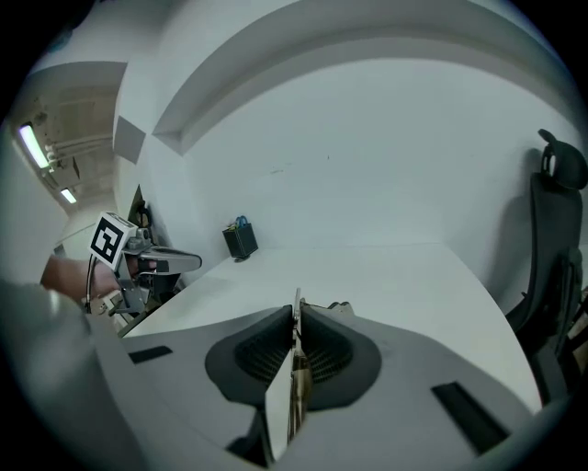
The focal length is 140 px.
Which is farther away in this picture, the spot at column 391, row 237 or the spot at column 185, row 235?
spot at column 185, row 235
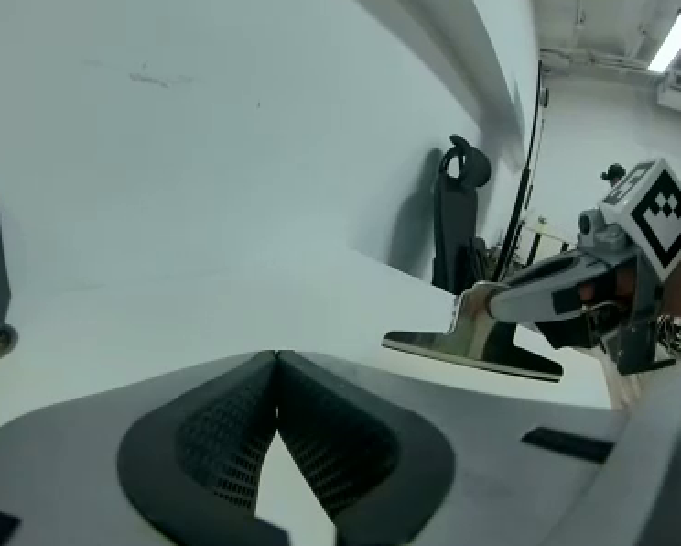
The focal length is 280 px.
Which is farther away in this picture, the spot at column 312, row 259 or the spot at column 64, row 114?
spot at column 312, row 259
